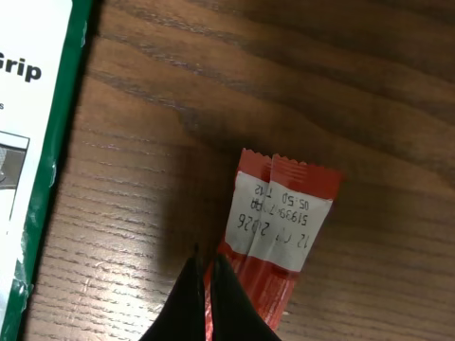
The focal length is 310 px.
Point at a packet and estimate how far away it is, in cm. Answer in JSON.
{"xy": [285, 199], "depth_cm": 9.6}
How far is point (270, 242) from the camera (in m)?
0.10
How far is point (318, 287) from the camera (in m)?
0.11
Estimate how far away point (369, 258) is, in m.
0.11
